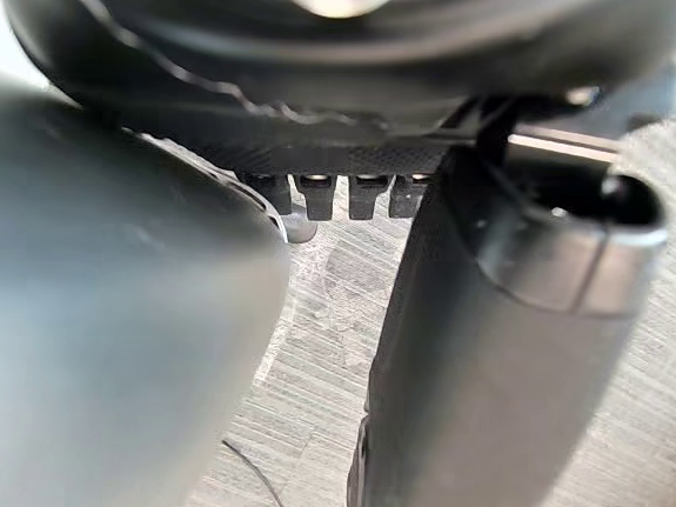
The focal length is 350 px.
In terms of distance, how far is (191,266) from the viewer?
6.9 centimetres

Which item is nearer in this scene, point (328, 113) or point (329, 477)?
point (328, 113)

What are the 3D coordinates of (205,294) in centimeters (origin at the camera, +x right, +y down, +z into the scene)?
(-2.8, 0.9, 7.5)

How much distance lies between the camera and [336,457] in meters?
0.709

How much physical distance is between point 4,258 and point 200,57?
32 millimetres

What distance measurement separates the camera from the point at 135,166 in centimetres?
6.7

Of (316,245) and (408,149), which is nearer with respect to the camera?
(408,149)

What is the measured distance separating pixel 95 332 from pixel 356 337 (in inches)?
24.52

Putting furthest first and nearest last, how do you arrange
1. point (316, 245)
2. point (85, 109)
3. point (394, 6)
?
point (316, 245)
point (85, 109)
point (394, 6)

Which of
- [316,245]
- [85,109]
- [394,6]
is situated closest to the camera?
[394,6]

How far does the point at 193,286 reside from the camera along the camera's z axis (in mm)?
70

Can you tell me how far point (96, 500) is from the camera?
6.4 centimetres

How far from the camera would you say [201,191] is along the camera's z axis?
0.273 ft

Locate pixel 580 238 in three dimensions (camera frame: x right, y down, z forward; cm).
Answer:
(2.7, -0.2, 3.9)

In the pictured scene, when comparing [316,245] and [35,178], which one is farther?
[316,245]

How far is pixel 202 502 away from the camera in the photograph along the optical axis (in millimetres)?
704

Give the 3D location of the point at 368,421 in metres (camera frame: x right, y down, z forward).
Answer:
(0.007, 0.039, 0.079)

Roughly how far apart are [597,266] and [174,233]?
66mm

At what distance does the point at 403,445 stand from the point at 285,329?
0.596 m

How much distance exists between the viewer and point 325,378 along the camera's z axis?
2.188 ft

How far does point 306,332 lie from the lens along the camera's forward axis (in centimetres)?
64.3

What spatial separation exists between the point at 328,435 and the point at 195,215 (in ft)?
2.375

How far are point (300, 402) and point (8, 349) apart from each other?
27.33 inches
